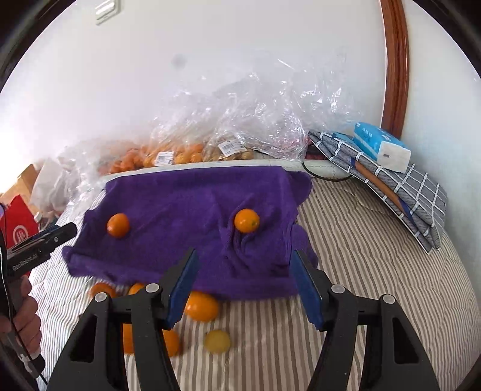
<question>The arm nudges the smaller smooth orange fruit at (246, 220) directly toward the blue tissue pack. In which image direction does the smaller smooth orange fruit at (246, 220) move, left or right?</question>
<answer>right</answer>
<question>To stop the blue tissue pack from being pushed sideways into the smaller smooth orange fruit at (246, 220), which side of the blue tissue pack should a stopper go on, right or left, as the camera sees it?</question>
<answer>left</answer>
